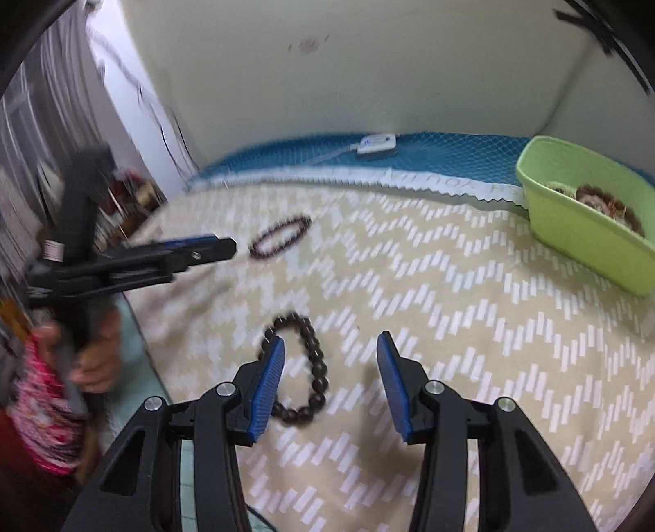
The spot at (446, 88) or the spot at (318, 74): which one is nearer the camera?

the spot at (446, 88)

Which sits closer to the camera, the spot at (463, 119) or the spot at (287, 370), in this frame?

the spot at (287, 370)

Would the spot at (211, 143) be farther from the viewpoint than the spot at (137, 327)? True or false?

true

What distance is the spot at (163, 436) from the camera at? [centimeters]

5 centimeters

